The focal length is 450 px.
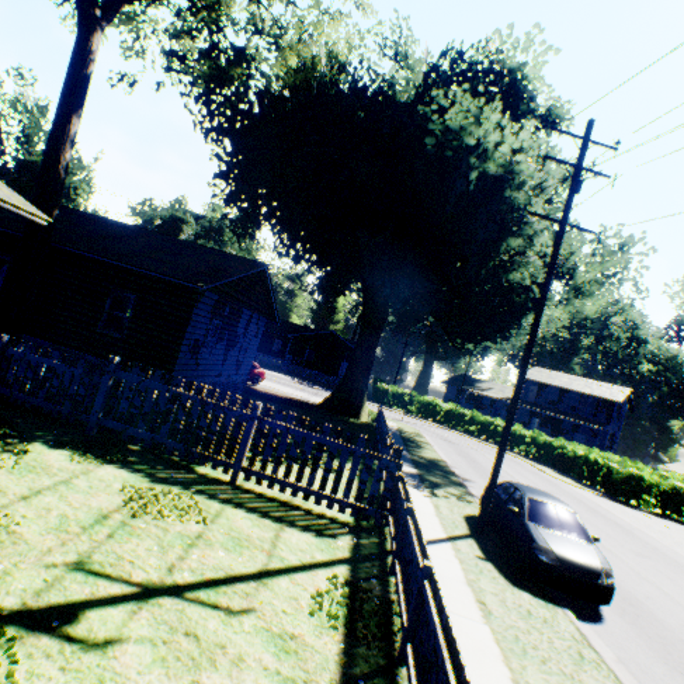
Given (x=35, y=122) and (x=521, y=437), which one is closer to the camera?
(x=521, y=437)

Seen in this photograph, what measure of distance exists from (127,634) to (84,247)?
1337cm

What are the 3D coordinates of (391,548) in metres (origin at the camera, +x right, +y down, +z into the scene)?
(1.03, 4.30, 9.59)

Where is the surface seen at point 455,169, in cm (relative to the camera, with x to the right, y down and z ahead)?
(585, -891, 2290)

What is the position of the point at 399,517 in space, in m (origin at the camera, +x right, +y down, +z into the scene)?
(1.20, 3.65, 9.55)

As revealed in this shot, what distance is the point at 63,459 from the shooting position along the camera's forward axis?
8.94 metres

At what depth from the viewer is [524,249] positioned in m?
24.1

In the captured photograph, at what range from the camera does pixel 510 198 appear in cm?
2055

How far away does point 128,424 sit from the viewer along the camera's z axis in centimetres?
1096

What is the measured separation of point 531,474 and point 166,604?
28.0 metres

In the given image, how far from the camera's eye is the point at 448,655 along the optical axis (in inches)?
173

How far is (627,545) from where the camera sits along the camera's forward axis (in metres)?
16.9

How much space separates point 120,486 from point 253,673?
4.89 meters

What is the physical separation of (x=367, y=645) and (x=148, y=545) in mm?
3452

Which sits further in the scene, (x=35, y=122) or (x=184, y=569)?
(x=35, y=122)

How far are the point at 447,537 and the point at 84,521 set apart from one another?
26.4 ft

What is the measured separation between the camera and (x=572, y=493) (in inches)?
1020

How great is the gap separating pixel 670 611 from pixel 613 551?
4.43 metres

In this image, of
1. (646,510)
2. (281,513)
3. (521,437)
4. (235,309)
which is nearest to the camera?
(281,513)

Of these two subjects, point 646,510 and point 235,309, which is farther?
point 646,510

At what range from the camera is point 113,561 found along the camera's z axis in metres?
6.16

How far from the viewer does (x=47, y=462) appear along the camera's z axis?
857 centimetres

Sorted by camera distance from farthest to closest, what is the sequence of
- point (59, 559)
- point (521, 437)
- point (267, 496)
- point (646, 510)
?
point (521, 437), point (646, 510), point (267, 496), point (59, 559)
